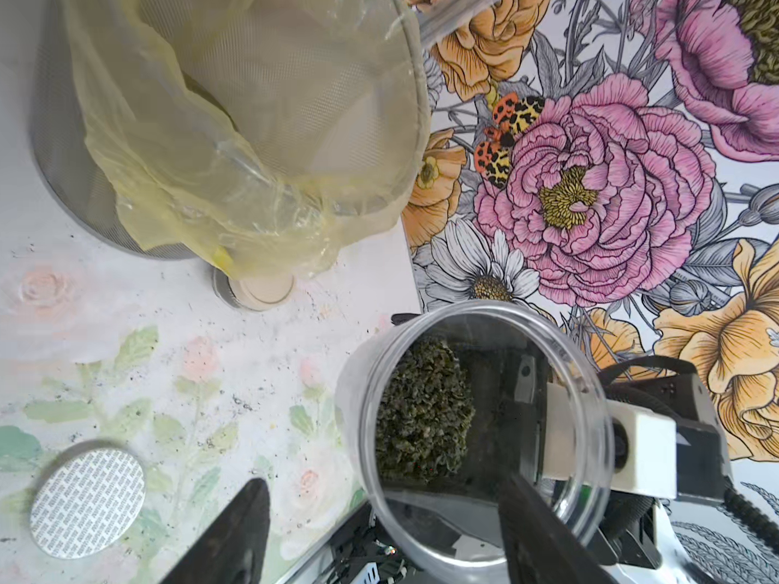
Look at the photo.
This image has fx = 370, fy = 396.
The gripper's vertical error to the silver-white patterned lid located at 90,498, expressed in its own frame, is 8 inches down.
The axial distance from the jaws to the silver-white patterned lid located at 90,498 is 6 inches.
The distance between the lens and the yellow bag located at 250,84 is 16 inches.
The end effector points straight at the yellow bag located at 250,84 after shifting 6 inches to the left and 4 inches up.
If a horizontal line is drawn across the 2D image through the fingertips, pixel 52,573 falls below it.
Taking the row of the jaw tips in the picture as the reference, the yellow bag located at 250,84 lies above it.
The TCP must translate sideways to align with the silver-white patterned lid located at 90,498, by 10 inches to the left.
